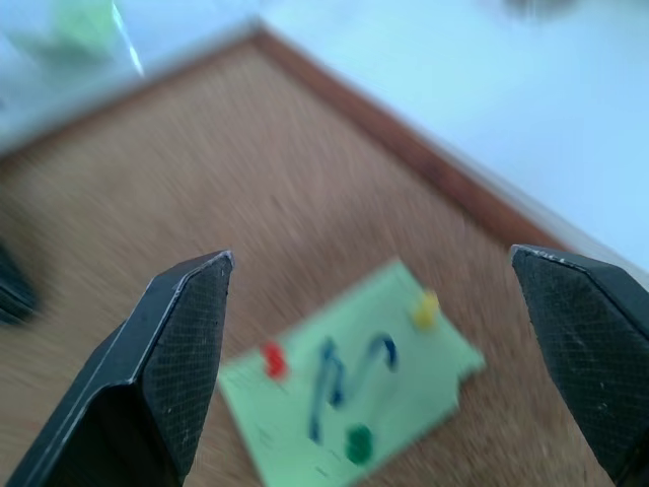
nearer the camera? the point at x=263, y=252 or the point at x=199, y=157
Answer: point at x=263, y=252
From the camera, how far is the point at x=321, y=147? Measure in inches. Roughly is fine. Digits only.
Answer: 7
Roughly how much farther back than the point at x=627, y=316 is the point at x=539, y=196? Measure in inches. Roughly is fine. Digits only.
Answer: 4
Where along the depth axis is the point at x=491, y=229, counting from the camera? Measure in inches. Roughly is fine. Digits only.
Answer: 6
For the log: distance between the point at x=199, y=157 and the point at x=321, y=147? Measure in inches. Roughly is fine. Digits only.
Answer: 2
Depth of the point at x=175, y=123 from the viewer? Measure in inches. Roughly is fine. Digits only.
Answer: 8
